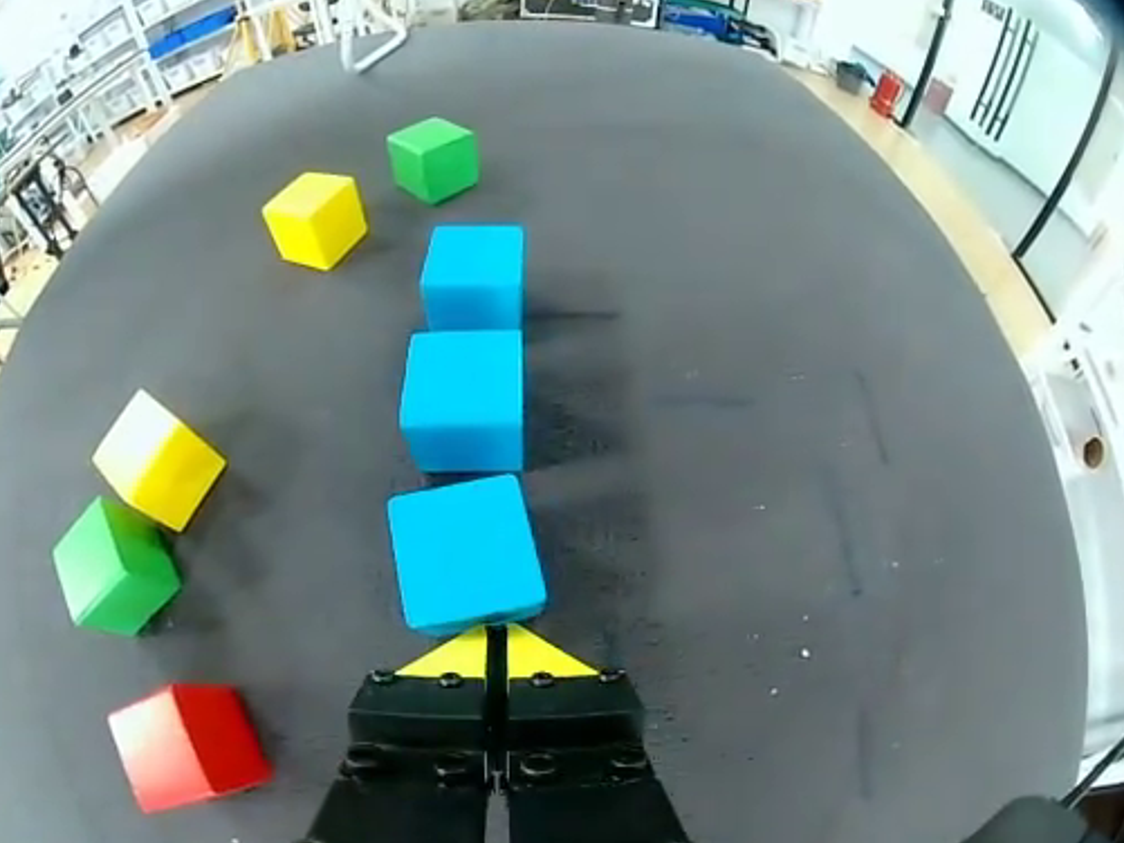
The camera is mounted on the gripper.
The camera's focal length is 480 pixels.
Input: In the wrist camera's frame, what's the left/right, up/down and forward/back translation from the yellow cube at pixel (153, 460) to the blue cube at pixel (463, 541)? (in m) Count right and down and forward as positive.
Output: (0.094, 0.017, -0.010)
Input: In this image, would the green cube at pixel (434, 153) be right or left of the yellow cube at pixel (153, 460)?
Output: right
Input: From this view, does the blue cube at pixel (463, 541) appear wider than 0.04 m? Answer yes or no.
Output: no
Input: Versus the blue cube at pixel (463, 541), is the green cube at pixel (434, 153) closer or farther in camera depth?
Output: farther
Input: Down or up in the picture: which way must the green cube at pixel (434, 153) go to end up at the blue cube at pixel (463, 541)?
Output: down
